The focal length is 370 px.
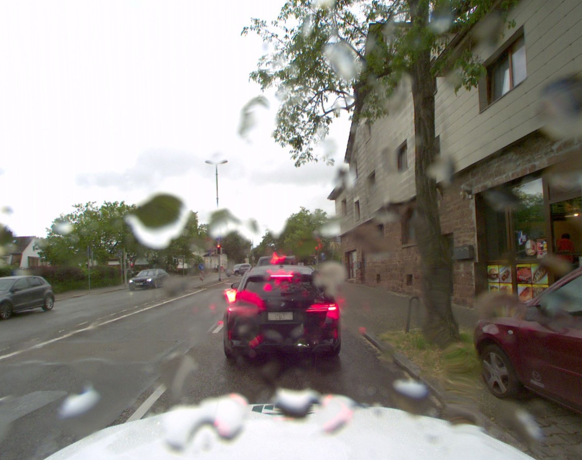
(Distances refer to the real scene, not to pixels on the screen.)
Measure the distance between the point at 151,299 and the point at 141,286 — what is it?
456 inches

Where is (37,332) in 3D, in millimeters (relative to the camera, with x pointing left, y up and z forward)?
(6123, -2440, 8600)

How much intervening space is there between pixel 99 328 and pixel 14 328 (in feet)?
9.06

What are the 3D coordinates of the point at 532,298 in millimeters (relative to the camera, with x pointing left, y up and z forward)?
(-2173, -620, 3408)

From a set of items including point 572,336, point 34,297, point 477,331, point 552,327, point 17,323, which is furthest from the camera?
point 34,297

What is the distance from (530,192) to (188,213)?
55174 mm

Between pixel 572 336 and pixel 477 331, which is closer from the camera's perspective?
pixel 572 336

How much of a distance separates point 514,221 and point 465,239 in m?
1.77

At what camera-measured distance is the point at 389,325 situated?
8.21 meters

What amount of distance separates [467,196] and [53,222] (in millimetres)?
57477

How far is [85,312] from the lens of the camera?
41.3 ft

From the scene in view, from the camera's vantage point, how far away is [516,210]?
8952 mm

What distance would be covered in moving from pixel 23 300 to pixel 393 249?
14521 millimetres

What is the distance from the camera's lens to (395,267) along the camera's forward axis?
15.6 meters

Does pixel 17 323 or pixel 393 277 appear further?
pixel 393 277

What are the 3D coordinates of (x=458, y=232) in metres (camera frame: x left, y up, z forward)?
(-4.76, -0.12, 10.90)

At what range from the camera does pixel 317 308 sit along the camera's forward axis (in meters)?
5.36

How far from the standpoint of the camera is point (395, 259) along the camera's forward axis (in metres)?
16.0

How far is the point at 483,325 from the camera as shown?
13.1ft

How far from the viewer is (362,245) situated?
2136cm

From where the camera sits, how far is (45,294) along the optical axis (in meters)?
14.0

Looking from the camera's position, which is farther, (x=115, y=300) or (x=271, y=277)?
(x=115, y=300)

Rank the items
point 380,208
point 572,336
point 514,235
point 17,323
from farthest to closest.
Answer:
point 380,208 → point 17,323 → point 514,235 → point 572,336
